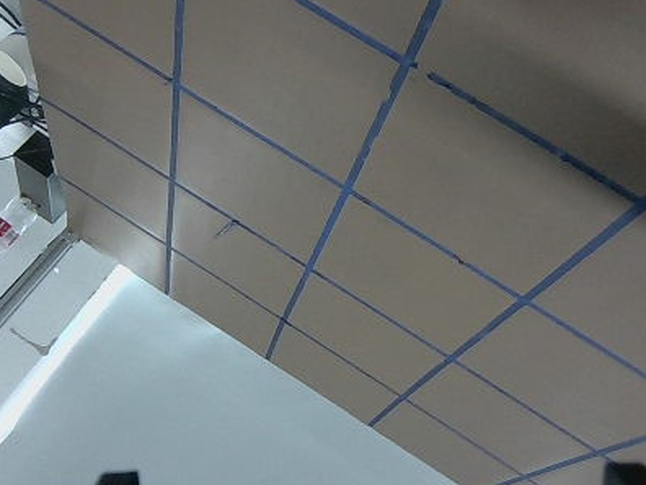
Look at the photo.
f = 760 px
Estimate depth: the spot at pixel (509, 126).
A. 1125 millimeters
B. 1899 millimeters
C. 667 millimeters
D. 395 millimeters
C. 667 millimeters

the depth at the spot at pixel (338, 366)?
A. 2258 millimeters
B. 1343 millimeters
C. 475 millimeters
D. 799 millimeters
B. 1343 millimeters

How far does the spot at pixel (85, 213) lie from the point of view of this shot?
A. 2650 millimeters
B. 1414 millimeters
B. 1414 millimeters

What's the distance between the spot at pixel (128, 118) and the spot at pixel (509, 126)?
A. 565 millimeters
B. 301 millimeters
A. 565 millimeters

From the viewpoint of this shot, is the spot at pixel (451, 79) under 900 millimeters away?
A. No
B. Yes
B. Yes

